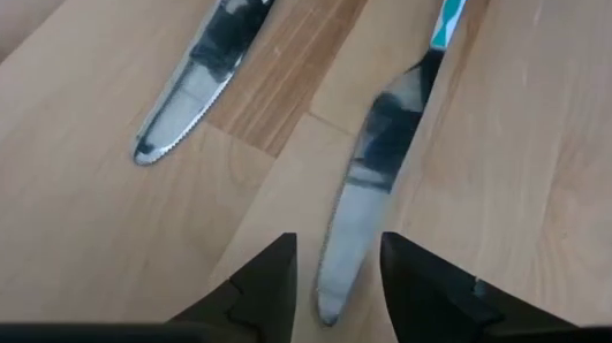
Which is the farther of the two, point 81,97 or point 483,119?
point 483,119

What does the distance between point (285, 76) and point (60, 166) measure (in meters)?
0.077

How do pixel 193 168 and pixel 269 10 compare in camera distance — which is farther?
pixel 269 10

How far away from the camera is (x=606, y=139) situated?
5.82 inches

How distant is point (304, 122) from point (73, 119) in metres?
0.073

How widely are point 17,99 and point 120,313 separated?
74mm

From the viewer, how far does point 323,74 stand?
0.137m

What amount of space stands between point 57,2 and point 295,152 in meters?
0.099

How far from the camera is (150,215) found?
0.354ft

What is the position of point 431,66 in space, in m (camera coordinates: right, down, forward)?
(0.049, -0.041, 0.147)

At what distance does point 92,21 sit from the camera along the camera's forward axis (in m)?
0.129

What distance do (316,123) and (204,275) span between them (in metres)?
0.061

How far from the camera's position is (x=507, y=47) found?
15.7 cm

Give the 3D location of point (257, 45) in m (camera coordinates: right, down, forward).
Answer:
(-0.018, -0.046, 0.137)

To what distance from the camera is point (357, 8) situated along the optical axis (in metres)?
0.151

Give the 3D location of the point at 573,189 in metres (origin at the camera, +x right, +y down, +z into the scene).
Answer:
(0.098, 0.007, 0.137)

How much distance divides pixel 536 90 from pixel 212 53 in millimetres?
128

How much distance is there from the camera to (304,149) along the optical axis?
4.90 inches

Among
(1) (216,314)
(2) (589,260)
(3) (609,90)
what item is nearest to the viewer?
(1) (216,314)

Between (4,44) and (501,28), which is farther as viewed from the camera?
(501,28)

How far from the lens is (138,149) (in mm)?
115

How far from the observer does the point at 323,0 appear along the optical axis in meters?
0.150

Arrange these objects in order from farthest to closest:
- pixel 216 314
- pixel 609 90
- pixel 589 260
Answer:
pixel 609 90 → pixel 589 260 → pixel 216 314
